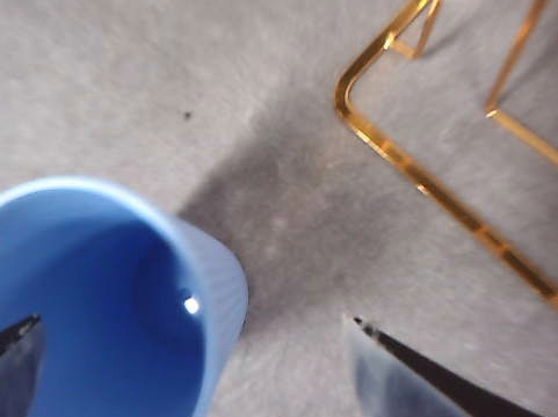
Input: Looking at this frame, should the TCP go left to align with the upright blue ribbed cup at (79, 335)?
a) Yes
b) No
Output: a
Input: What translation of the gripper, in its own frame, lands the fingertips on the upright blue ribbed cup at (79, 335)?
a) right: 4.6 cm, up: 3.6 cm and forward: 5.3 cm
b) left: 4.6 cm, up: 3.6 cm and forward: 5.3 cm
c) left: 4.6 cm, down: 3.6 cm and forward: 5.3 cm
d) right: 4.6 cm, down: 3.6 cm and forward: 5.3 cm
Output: c
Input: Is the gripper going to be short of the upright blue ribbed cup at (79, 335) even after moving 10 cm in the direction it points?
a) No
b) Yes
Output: a
